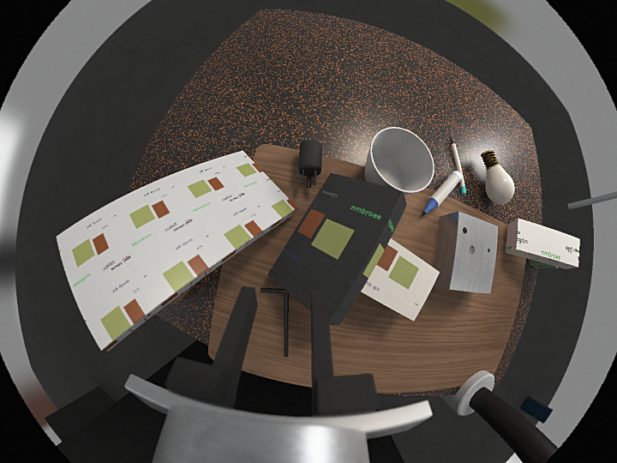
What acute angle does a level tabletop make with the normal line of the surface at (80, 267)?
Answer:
50 degrees
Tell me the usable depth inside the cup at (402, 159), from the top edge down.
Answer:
0.052 m
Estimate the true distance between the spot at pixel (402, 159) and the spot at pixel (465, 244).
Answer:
0.124 m
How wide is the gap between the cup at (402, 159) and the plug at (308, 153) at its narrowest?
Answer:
0.047 m
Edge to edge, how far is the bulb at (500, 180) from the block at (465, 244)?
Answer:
0.047 m
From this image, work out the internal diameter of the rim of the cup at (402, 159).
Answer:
0.067 m
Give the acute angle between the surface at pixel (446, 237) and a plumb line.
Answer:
0 degrees
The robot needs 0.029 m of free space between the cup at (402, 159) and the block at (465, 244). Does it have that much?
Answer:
yes
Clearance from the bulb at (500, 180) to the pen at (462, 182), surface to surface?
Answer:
0.043 m
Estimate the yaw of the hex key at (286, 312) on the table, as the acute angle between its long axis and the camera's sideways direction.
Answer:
89 degrees
